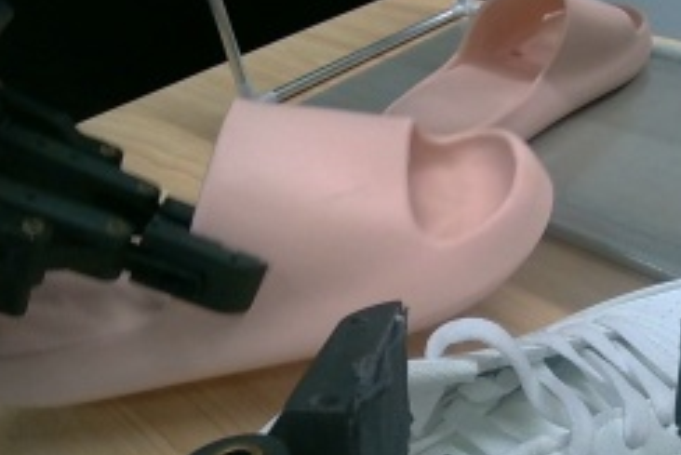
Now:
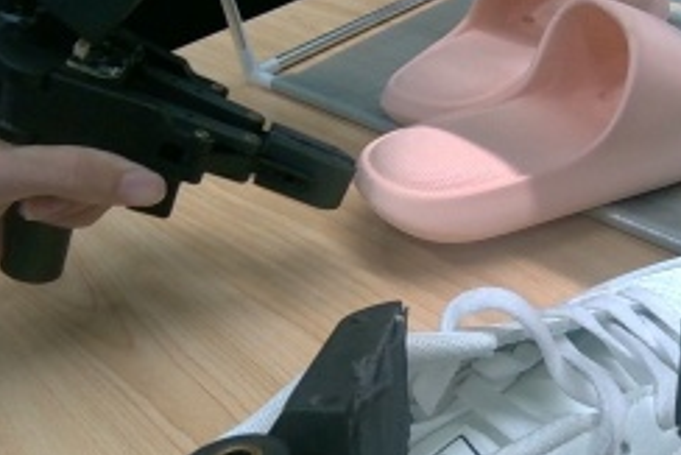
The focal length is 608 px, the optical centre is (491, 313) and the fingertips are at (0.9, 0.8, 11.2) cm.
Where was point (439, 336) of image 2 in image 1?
[425, 364]
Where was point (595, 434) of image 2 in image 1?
[565, 453]
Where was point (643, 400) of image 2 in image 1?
[612, 422]
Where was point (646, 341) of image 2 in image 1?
[618, 367]
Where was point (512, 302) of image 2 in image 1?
[492, 332]
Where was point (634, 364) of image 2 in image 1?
[606, 388]
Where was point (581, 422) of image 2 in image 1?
[555, 442]
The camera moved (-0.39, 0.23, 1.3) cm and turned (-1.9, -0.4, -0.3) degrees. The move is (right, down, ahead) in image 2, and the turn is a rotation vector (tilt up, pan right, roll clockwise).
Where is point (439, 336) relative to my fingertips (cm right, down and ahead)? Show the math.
In image 1: (425, 364)
Lens distortion: small
With the camera's turn undone = (425, 364) rotated by (1.9, 0.4, 0.3) degrees = (429, 343)
Disparity in x = 429 - 439 = -10 px
Pixels from centre = 429 - 491 = -62 px
Depth = (focal length * move right - pixels from centre * move ahead) / disparity = (608 * (-0.39) - (-62) * 1.3) / (-10) = (-237.12 - (-80.6)) / (-10) = -156.52 / (-10) = 15.7 cm
Right of the camera = (x - centre x) * depth / focal length = (439 - 491) * 15.7 / 608 = -1.3 cm
Down from the camera = (y - centre y) * depth / focal length = (336 - 313) * 15.7 / 608 = 0.6 cm
Offset = (right, down, depth) - fingertips = (-1.3, 0.6, 15.7) - (0.9, 0.8, 11.2) = (-2.2, -0.2, 4.5) cm
Is that point where the fingertips would close? no
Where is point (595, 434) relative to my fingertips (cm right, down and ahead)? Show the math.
In image 1: (565, 453)
Lens distortion: small
With the camera's turn undone = (565, 453) rotated by (1.9, 0.4, 0.3) degrees = (568, 432)
Disparity in x = 568 - 595 = -27 px
Pixels from centre = 568 - 491 = 77 px
Depth = (focal length * move right - pixels from centre * move ahead) / disparity = (608 * (-0.39) - 77 * 1.3) / (-27) = (-237.12 - 100.1) / (-27) = -337.22 / (-27) = 12.5 cm
Right of the camera = (x - centre x) * depth / focal length = (595 - 491) * 12.5 / 608 = 2.1 cm
Down from the camera = (y - centre y) * depth / focal length = (434 - 313) * 12.5 / 608 = 2.5 cm
Offset = (right, down, depth) - fingertips = (2.1, 2.5, 12.5) - (0.9, 0.8, 11.2) = (1.2, 1.7, 1.3) cm
Is that point where the fingertips would close? no
